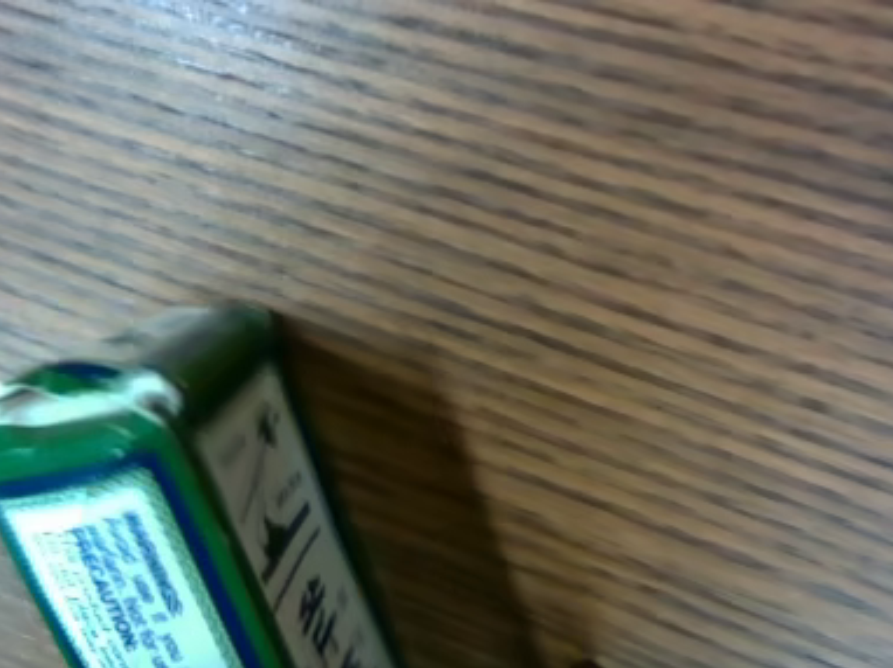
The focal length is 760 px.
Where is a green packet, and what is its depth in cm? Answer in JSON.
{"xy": [136, 454], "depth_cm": 6.2}
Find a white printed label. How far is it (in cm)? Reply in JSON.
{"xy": [94, 529], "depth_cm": 6.5}
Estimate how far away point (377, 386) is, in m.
0.087
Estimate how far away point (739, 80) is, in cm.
6.5
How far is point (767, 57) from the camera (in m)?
0.063
